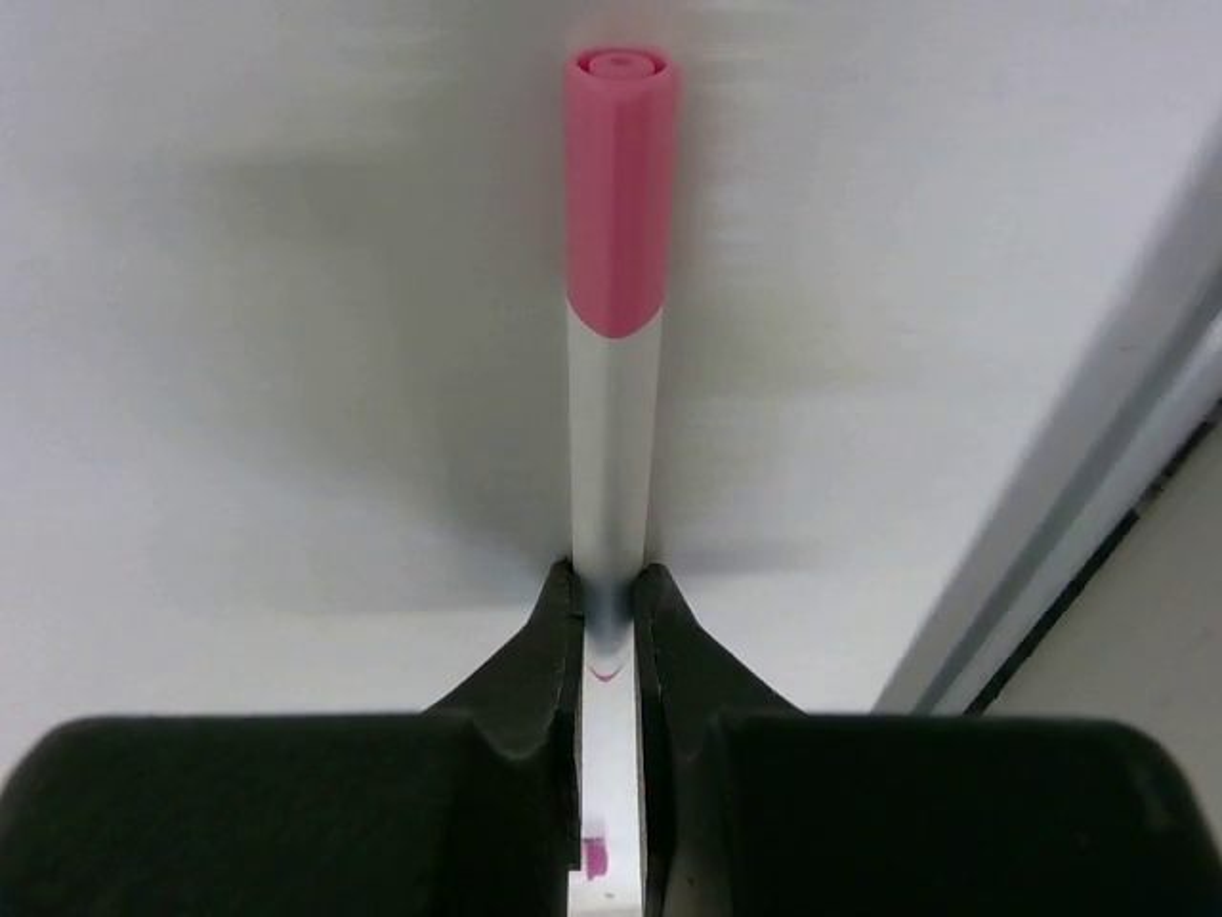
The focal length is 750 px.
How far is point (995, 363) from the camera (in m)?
0.120
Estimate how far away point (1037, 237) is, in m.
0.103
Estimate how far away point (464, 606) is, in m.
0.159
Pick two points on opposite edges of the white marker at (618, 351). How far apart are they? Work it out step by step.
True span ≈ 1.2 cm
Opposite edges: (568, 351), (659, 351)
Apparent span = 659 - 568 = 91 px
